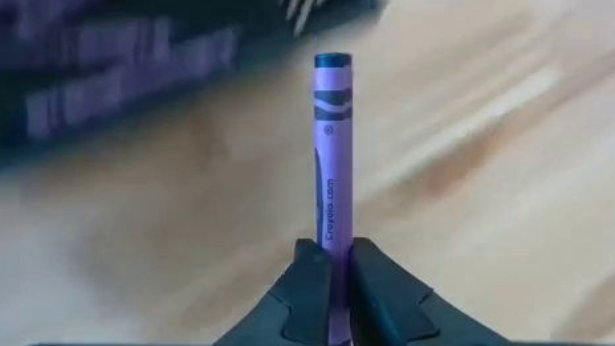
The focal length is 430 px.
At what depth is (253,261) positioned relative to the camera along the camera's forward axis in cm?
16.7

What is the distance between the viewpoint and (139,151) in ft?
0.522

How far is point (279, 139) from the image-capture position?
0.170m

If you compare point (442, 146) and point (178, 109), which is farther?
point (442, 146)

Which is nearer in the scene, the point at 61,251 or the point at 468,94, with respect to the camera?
the point at 61,251

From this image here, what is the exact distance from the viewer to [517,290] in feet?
0.621

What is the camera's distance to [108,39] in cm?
15.7

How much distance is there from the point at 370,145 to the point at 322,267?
0.099 meters

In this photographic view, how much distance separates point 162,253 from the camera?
160 mm

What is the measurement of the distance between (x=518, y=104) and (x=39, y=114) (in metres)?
0.194

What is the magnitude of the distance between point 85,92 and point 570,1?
211 mm

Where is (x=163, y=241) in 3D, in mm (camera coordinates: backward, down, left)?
(-160, 26, 54)

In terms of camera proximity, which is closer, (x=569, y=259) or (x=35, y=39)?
(x=35, y=39)

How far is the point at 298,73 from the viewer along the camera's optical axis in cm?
17.3

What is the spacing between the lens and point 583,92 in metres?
0.199

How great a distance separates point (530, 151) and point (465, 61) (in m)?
0.050

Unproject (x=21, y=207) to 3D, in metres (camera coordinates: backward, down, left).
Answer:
(-0.150, 0.012, 0.103)

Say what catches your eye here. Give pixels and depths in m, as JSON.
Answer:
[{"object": "purple crayon", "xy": [332, 157], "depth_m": 0.092}]
